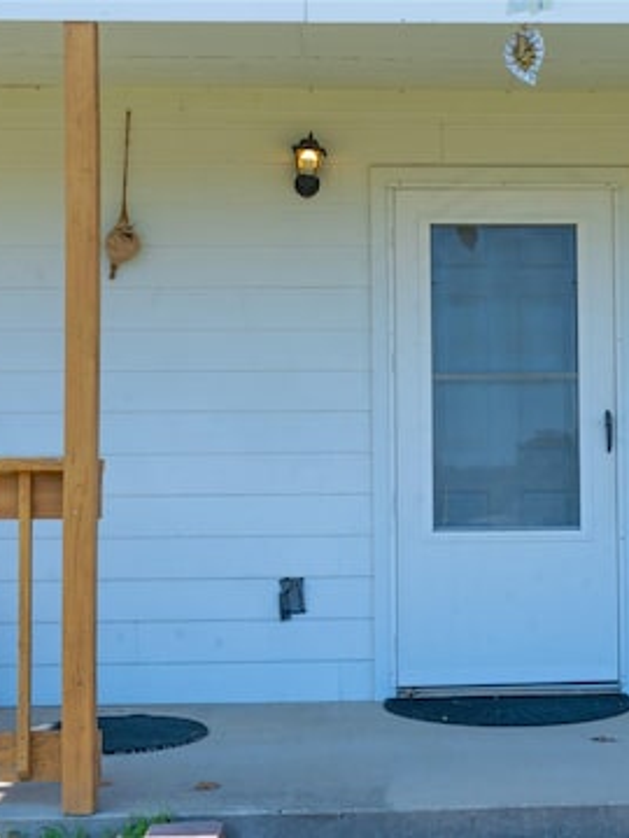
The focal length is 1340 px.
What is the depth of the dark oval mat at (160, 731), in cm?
453.1
